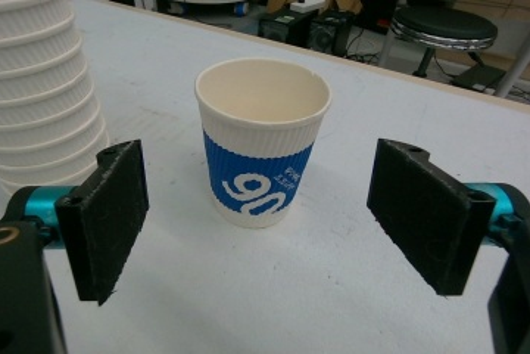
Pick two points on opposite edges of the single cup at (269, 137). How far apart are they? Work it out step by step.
Real size ≈ 10.3 cm
Opposite edges: (257, 58), (282, 215)
Apparent size = √((282 - 257)² + (215 - 58)²) = 159 px
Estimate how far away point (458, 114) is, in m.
0.348
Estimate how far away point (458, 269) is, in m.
0.080
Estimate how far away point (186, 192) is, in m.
0.243
